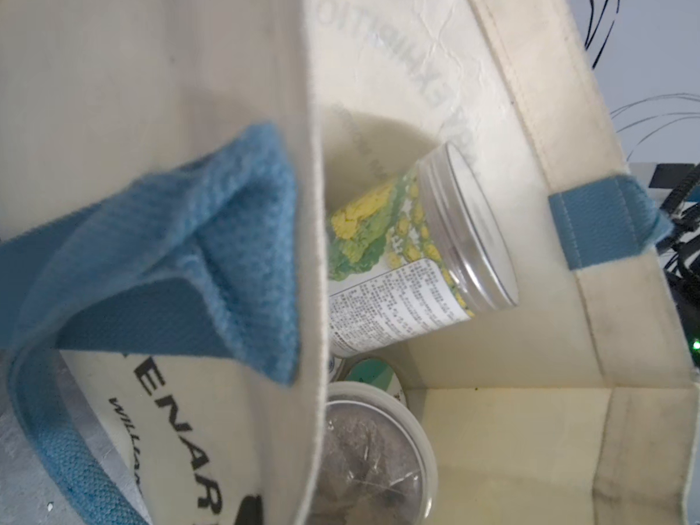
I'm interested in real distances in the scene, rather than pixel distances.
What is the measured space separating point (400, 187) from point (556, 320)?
0.123m

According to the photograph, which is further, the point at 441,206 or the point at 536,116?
the point at 536,116

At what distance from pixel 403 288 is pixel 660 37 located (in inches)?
25.20

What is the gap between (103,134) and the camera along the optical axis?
3.26 inches

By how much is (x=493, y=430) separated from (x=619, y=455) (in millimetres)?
60

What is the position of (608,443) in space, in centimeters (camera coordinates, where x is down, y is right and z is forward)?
(9.2, 13.4, 23.9)

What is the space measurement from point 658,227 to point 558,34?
94 millimetres

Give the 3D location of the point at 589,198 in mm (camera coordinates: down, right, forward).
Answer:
(-28, 112, 224)

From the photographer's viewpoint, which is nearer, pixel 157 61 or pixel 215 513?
pixel 157 61

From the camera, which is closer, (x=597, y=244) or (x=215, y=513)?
(x=215, y=513)

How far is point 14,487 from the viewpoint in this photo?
6.78 inches

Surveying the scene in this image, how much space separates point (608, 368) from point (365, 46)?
8.27 inches

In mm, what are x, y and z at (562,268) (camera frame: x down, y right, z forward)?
(4, 108, 237)

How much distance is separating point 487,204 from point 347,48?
4.13 inches

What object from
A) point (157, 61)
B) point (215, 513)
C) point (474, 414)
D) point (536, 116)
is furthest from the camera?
point (474, 414)

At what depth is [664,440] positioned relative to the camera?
228 millimetres

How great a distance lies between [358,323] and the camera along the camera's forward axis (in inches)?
8.05

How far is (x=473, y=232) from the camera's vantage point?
177mm

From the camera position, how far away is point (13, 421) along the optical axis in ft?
0.581

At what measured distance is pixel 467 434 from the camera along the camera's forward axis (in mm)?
272

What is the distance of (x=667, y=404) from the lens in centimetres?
23.7

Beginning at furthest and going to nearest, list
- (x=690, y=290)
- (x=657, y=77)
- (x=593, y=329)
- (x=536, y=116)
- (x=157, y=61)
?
1. (x=657, y=77)
2. (x=690, y=290)
3. (x=593, y=329)
4. (x=536, y=116)
5. (x=157, y=61)

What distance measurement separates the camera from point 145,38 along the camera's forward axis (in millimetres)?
71
